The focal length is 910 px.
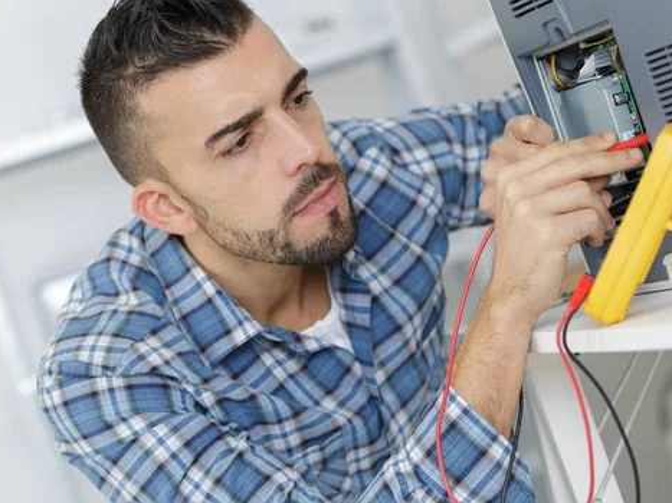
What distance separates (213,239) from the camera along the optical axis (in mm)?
1306

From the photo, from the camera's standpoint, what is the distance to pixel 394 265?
1.38 metres

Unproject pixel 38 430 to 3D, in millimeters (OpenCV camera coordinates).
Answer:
(-577, 347, 1786)

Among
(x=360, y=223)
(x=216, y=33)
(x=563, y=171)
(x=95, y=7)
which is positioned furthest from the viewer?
(x=95, y=7)

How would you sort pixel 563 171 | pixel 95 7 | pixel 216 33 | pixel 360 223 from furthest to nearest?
1. pixel 95 7
2. pixel 360 223
3. pixel 216 33
4. pixel 563 171

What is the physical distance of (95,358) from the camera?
1151 mm

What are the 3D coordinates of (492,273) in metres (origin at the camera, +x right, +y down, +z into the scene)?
(0.16, 0.02, 0.90)

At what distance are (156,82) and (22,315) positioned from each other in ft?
2.70

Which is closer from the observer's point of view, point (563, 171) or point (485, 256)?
point (563, 171)

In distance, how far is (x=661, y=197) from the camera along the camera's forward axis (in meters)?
0.72

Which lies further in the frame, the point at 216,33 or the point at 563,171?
the point at 216,33

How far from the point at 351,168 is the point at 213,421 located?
500 mm

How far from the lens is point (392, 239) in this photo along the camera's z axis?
1393 mm

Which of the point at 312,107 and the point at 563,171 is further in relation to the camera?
the point at 312,107

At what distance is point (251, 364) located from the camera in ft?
4.17

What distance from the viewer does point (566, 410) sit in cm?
94

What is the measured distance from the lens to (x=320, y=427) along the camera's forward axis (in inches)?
50.1

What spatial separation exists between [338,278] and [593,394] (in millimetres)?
573

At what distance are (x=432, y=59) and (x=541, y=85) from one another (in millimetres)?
919

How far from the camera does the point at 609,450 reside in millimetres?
1699

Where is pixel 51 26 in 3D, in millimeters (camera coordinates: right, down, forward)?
(-564, -446, 1814)

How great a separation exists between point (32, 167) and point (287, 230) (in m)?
0.81

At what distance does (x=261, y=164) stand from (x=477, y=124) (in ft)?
1.36
